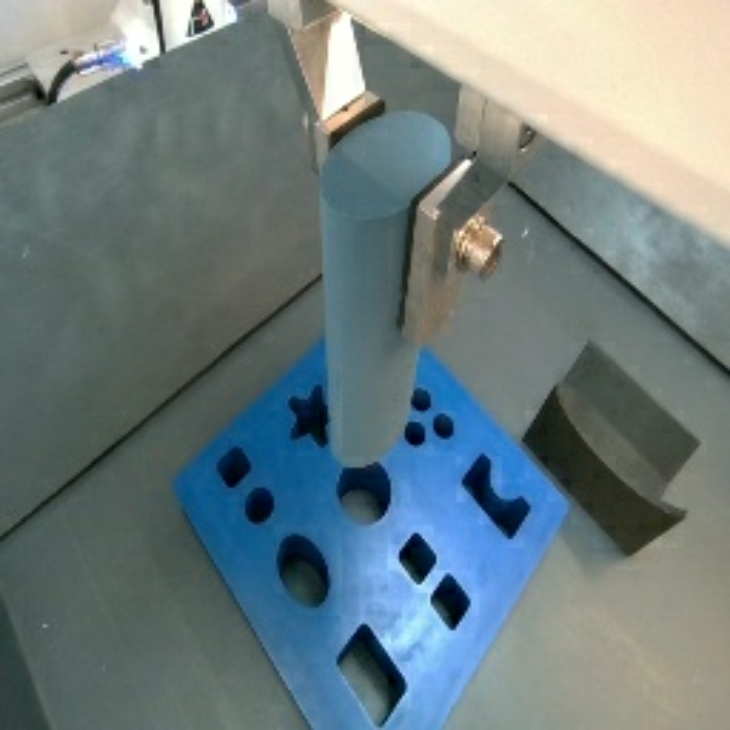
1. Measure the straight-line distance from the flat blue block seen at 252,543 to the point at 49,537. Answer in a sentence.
It comes to 18.3 centimeters.
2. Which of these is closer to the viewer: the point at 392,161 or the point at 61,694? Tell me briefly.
Looks like the point at 392,161.
